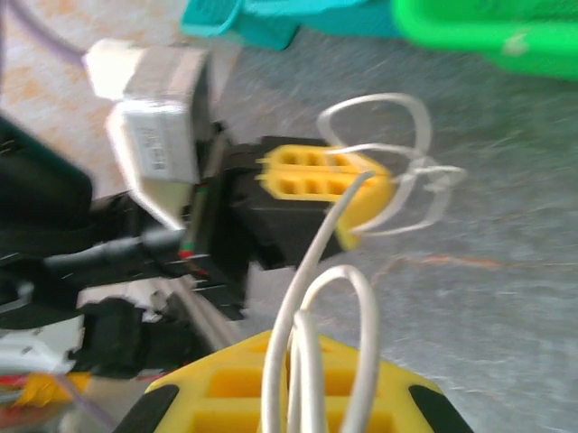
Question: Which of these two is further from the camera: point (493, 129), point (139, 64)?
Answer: point (493, 129)

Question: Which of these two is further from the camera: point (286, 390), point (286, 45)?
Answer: point (286, 45)

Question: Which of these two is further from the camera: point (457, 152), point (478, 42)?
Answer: point (457, 152)

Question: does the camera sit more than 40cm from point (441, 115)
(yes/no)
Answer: no

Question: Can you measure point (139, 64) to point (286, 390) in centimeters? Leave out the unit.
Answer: 12.0

